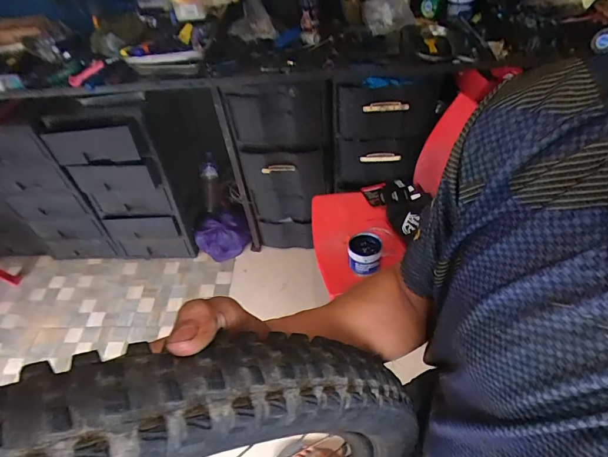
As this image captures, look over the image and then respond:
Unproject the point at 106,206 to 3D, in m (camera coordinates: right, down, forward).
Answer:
(-0.808, -0.090, 1.577)

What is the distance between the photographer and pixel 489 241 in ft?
0.849

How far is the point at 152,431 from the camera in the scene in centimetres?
18.0

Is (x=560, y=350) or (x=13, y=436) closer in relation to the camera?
(x=13, y=436)

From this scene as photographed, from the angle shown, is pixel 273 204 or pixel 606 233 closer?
pixel 606 233

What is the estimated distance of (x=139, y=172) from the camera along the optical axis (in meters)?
1.411

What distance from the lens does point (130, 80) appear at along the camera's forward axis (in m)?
1.178

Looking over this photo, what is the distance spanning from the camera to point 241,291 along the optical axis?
5.464ft

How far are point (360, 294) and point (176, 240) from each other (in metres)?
1.466

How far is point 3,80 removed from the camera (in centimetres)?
118.9

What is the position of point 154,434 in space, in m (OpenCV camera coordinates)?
(-0.069, 0.095, 0.179)

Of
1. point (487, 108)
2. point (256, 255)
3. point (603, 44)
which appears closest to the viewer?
point (487, 108)

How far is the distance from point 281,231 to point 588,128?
148.9 cm

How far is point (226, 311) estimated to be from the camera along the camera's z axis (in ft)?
0.820

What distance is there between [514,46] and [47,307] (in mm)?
2002

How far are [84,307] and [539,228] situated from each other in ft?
6.140

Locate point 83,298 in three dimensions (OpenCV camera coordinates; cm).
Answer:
(-98.2, 31.3, 172.3)

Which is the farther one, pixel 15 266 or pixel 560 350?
pixel 15 266

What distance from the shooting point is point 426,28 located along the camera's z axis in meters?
1.246

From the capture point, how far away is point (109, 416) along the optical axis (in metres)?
0.177

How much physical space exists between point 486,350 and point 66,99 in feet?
4.757

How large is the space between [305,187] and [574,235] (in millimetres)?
1311

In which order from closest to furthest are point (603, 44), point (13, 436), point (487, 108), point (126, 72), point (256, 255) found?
point (13, 436) < point (487, 108) < point (603, 44) < point (126, 72) < point (256, 255)
